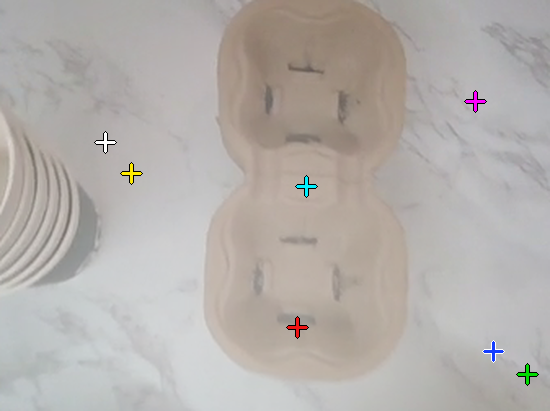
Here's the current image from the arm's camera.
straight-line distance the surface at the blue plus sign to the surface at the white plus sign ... 0.287 m
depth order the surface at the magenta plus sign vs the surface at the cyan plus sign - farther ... the surface at the magenta plus sign
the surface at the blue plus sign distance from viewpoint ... 0.415 m
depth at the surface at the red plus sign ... 0.374 m
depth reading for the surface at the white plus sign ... 0.438 m
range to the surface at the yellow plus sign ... 0.434 m
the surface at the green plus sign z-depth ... 0.413 m
